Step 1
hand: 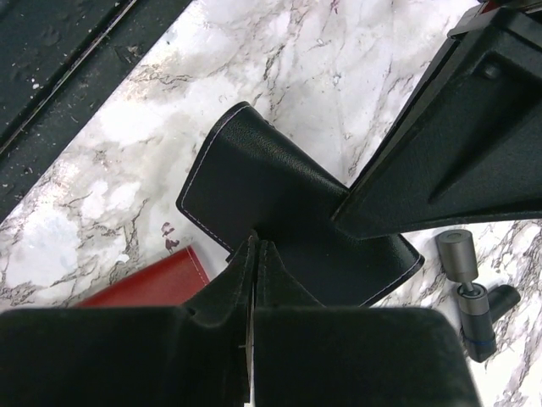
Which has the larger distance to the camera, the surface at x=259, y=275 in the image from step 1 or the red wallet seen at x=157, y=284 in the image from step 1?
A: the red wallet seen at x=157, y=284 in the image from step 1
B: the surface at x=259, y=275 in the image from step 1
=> A
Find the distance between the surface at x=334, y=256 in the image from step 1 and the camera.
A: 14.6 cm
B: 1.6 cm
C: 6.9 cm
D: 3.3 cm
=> A
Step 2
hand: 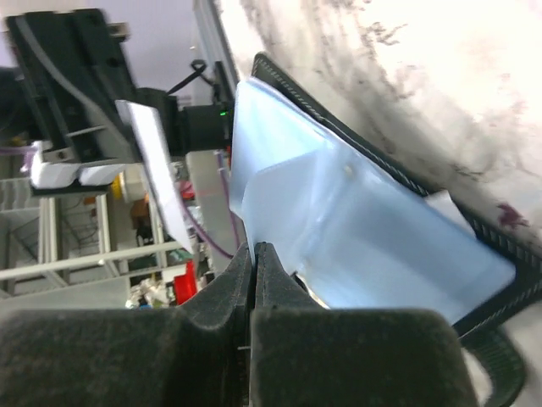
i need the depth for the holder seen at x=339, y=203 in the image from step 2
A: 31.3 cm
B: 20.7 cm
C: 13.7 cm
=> C
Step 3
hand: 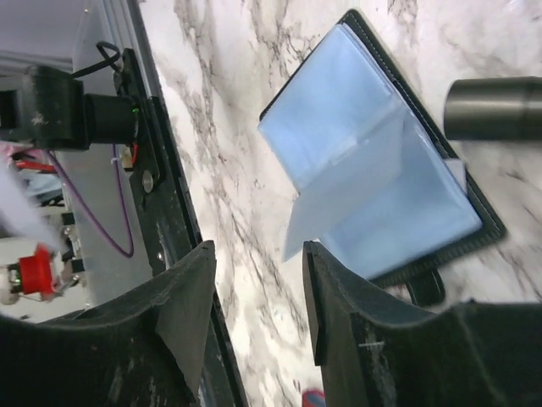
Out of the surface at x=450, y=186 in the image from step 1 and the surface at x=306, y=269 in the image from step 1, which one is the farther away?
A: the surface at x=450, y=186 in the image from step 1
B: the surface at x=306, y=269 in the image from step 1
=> B
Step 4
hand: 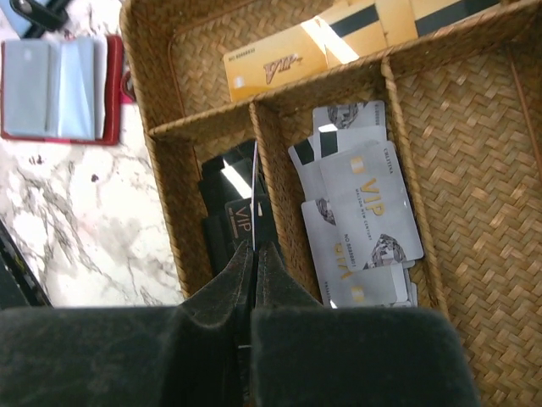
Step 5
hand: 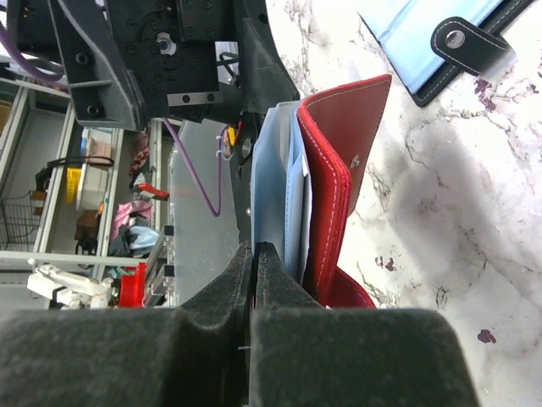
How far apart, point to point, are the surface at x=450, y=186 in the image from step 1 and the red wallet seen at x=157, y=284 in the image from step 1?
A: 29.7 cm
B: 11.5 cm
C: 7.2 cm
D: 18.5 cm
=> D
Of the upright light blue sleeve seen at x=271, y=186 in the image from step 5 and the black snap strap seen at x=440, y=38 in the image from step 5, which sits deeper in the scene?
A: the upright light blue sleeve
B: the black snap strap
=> B
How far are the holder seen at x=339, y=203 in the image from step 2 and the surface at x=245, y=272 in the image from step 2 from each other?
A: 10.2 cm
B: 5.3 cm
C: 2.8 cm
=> B
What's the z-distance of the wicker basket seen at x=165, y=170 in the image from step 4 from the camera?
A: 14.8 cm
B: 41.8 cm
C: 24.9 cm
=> C
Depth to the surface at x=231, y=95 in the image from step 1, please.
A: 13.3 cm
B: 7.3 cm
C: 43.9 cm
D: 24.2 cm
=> D
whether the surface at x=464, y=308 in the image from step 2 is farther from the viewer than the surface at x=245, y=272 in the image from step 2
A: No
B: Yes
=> B
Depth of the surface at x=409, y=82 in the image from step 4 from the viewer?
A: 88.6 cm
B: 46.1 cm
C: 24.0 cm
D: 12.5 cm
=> C
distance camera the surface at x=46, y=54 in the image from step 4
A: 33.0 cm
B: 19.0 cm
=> A
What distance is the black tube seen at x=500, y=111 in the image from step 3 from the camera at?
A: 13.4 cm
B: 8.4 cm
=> A
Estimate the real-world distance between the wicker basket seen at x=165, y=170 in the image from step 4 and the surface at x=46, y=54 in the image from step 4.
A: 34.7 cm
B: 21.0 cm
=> B
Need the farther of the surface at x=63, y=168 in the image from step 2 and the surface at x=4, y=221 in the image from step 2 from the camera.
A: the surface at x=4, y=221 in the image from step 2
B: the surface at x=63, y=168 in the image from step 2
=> A
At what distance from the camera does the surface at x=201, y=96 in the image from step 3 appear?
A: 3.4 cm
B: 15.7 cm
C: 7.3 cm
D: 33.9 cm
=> D
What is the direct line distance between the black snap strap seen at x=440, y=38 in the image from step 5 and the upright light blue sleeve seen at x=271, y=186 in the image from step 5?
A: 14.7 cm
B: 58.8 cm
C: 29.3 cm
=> A
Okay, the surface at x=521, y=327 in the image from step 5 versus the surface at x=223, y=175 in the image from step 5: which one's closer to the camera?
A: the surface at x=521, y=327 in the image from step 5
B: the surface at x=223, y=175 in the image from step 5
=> A
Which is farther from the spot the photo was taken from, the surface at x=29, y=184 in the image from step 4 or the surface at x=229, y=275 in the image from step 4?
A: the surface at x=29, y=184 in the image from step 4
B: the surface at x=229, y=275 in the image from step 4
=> A
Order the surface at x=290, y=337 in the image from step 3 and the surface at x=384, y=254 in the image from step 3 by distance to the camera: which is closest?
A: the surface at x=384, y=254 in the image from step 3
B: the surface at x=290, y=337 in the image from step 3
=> A
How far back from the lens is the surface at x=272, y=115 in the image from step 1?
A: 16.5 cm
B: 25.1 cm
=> B
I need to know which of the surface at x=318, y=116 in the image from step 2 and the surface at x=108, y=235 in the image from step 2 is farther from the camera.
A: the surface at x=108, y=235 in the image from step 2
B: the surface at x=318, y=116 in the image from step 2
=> A
